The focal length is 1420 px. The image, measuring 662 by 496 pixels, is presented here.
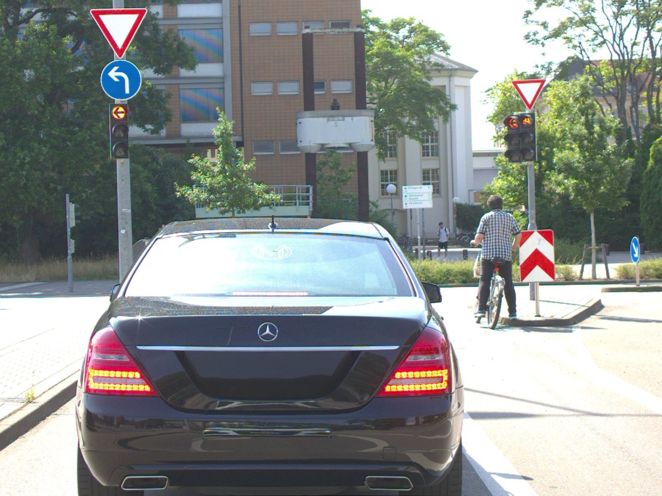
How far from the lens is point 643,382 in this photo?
536 inches

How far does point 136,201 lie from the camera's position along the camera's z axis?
60.4 m

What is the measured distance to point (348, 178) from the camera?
7524 cm

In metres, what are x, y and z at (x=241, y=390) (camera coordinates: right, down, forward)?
(-0.38, 0.60, 6.00)

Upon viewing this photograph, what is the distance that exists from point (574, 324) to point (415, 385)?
1463 cm

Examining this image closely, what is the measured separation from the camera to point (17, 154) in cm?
5832

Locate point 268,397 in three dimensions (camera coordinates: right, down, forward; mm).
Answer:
(-264, 629, 5998)

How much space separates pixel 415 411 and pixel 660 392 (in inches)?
286

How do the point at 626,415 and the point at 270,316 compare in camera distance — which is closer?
the point at 270,316

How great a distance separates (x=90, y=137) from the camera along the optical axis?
59731 mm

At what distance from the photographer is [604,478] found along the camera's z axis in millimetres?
8502

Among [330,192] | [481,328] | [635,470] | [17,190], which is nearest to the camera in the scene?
[635,470]

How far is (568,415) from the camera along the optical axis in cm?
1130

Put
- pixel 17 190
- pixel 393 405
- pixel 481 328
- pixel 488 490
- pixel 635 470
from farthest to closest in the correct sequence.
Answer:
1. pixel 17 190
2. pixel 481 328
3. pixel 635 470
4. pixel 488 490
5. pixel 393 405

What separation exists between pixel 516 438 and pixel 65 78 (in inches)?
2011

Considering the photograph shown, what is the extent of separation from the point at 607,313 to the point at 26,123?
41.3 m

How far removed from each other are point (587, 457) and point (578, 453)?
0.27m

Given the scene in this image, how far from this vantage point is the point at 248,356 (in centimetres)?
603

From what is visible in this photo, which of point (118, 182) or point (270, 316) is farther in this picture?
point (118, 182)

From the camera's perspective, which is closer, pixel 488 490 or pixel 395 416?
pixel 395 416

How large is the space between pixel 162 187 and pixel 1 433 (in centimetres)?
5245

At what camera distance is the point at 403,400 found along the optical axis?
19.8 feet

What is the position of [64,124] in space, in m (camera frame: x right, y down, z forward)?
(-11.33, -5.24, 60.14)
